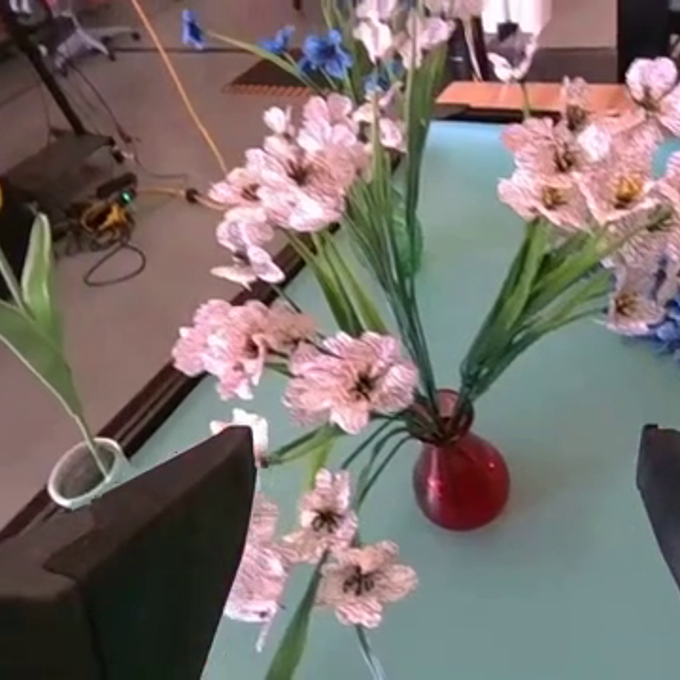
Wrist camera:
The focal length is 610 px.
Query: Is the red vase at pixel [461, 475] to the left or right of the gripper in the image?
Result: right
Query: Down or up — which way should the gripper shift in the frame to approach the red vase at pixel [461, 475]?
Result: down
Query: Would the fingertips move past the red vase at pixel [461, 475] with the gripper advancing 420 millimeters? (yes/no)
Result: yes
